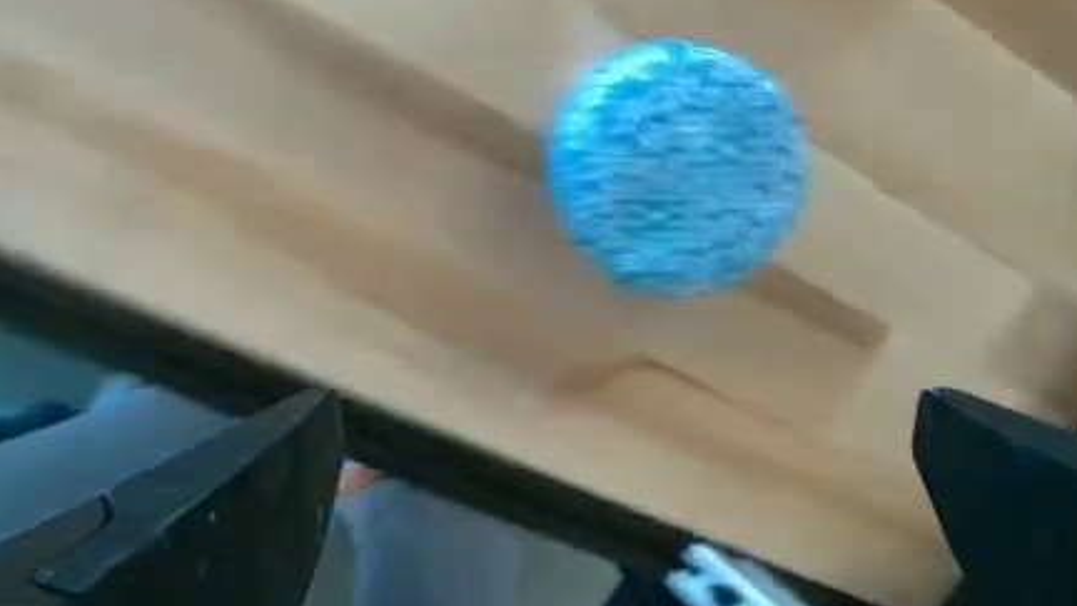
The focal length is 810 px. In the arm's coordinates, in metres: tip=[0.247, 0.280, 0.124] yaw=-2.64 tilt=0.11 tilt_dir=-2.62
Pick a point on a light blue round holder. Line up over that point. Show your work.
Light blue round holder: at (676, 165)
Where the gripper would land: (575, 223)
Gap right in the image ≈ 0.023 m
Gap up in the image ≈ 0.015 m
Image right, in the arm's axes = (cos(yaw), sin(yaw)) = (cos(-2.64), sin(-2.64)) = (-0.877, -0.481)
Image up, in the arm's axes = (-sin(yaw), cos(yaw)) = (0.481, -0.877)
Move = gap right × image right + gap up × image up = 0.023 × (-0.877, -0.481) + 0.015 × (0.481, -0.877) = (-0.013, -0.024) m
Target = tip + move = (0.247, 0.280) + (-0.013, -0.024) = (0.234, 0.256) m
Length of the move = √((-0.013)² + (-0.024)²) = 0.027 m
Already lined up (within 0.02 m)? 0.027 ≥ 0.02, so no
